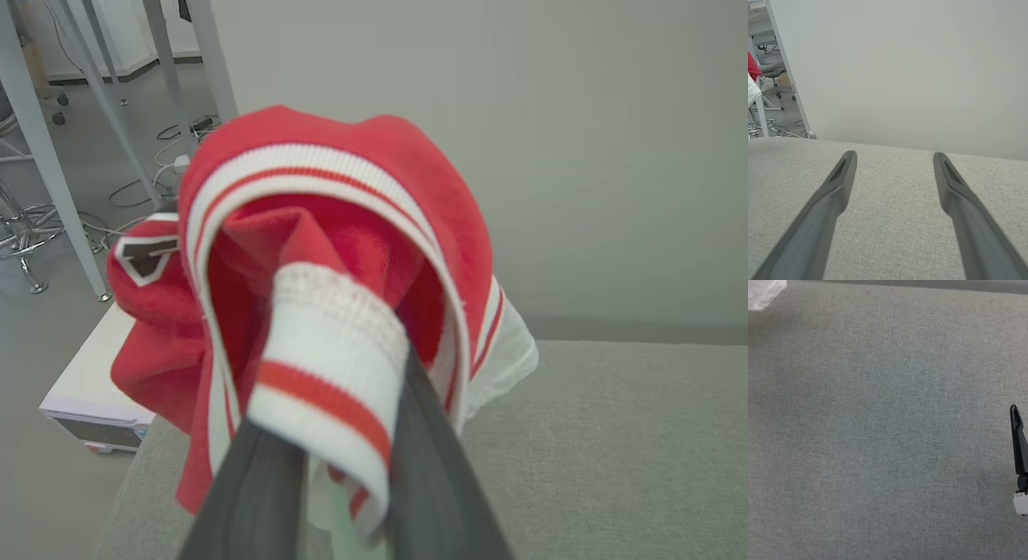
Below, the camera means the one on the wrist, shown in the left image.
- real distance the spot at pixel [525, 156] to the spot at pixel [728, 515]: 37.4 cm.
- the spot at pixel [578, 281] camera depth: 60.8 cm.
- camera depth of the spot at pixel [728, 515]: 28.5 cm.
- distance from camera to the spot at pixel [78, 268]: 103.8 cm.
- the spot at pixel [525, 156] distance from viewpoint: 47.3 cm.
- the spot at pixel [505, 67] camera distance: 40.2 cm.
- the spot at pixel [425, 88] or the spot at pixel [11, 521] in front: The spot at pixel [425, 88].
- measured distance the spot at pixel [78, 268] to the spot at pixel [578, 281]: 126.9 cm.
